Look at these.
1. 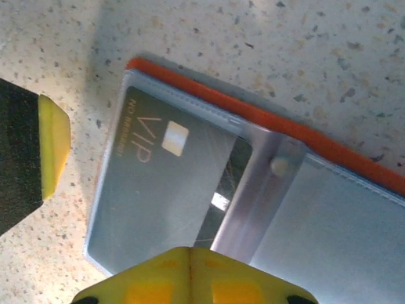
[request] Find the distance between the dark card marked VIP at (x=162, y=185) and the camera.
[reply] 0.117 m
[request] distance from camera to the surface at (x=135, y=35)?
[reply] 0.124 m
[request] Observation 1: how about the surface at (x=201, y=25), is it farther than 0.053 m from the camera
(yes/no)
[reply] yes
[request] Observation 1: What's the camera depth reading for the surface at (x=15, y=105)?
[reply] 0.085 m
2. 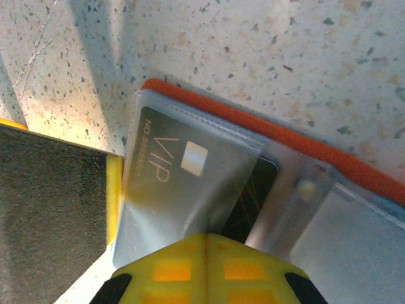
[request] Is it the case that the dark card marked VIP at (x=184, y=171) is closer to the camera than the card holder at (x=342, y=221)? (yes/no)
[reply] no
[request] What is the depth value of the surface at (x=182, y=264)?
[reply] 0.070 m
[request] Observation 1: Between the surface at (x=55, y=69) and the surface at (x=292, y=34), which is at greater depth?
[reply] the surface at (x=55, y=69)
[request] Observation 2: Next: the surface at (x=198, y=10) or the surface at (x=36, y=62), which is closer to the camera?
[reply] the surface at (x=198, y=10)
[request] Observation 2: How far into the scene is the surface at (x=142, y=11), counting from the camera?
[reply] 0.097 m
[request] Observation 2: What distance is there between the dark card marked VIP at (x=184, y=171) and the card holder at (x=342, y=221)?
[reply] 0.056 m
